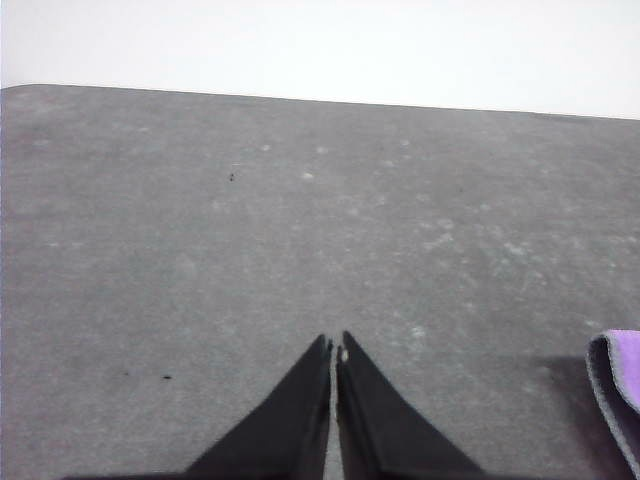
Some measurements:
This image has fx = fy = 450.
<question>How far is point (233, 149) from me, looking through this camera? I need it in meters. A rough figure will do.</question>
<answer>~0.52 m.</answer>
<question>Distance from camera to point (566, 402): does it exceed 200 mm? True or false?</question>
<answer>True.</answer>
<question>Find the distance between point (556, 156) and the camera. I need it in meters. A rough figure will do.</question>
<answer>~0.58 m.</answer>
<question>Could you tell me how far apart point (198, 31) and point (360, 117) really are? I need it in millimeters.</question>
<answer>~257 mm.</answer>
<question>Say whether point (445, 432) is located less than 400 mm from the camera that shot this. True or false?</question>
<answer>True.</answer>
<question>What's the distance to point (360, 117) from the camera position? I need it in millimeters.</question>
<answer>~659 mm.</answer>
